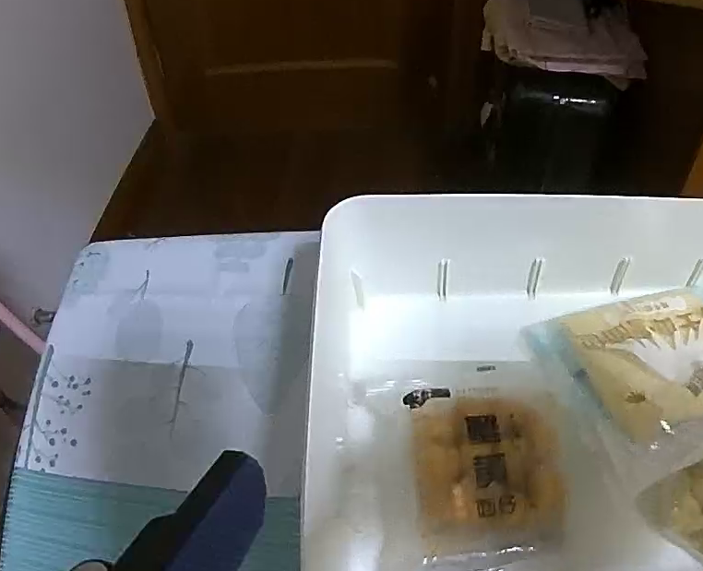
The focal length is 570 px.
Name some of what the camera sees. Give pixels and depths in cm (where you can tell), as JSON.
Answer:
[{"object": "yellow packet", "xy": [662, 369], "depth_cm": 27.6}, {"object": "white tray", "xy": [339, 323]}]

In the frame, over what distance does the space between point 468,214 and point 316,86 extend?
1.257 metres

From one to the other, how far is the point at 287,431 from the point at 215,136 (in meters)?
1.395

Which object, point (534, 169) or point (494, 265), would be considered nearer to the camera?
point (494, 265)

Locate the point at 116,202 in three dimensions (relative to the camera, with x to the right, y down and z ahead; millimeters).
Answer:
(-612, -209, 1364)

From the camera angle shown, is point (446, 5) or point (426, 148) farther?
point (426, 148)

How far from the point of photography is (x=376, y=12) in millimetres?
1277

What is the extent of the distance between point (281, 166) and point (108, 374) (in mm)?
1164

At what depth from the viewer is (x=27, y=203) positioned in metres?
1.034

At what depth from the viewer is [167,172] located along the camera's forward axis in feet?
4.910

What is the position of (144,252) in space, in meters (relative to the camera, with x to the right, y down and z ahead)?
(-0.163, -0.026, 0.422)

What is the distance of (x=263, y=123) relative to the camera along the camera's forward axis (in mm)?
1567

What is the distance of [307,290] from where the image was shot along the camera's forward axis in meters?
0.385

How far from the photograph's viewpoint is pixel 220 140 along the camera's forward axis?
1.559 meters

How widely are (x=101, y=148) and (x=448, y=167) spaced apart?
890 millimetres

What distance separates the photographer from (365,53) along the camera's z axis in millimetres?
1369

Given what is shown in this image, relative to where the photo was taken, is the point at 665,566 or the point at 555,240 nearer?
the point at 665,566

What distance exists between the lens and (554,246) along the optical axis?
12.84 inches
